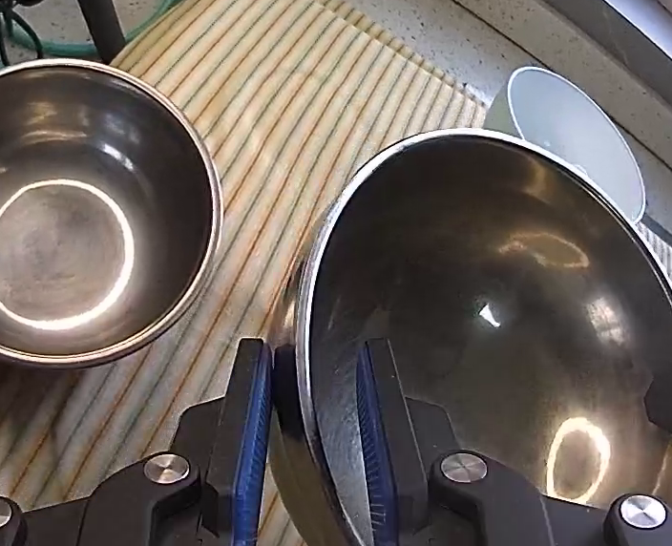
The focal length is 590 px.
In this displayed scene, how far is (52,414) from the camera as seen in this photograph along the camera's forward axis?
0.639ft

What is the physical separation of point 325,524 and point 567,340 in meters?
0.110

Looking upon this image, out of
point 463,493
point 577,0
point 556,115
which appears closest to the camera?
point 463,493

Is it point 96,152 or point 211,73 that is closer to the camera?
point 96,152

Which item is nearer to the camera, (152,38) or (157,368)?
(157,368)

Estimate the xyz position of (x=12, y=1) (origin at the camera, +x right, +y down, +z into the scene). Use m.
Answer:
(-0.151, -0.123, 0.222)

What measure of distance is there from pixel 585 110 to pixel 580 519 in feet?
1.040

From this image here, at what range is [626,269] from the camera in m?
0.178

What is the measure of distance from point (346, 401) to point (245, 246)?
0.398 ft

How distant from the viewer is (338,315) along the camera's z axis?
154 mm

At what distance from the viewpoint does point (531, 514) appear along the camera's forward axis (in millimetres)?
71

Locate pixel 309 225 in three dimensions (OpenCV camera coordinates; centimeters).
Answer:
(-1.2, -2.2, 27.2)

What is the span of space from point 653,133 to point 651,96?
0.042 m

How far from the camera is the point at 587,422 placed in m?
0.176

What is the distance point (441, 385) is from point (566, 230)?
0.209 feet

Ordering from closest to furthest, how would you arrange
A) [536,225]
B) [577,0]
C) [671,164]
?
[536,225] < [577,0] < [671,164]

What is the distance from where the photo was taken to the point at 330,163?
0.961 feet

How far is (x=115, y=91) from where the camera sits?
0.195 meters

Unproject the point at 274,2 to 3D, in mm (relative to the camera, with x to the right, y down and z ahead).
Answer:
(-36, -161, 324)

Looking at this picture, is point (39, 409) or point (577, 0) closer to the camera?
point (39, 409)

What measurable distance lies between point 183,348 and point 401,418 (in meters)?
0.151

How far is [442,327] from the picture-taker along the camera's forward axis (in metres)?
0.173

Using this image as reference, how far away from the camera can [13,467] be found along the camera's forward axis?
181 millimetres
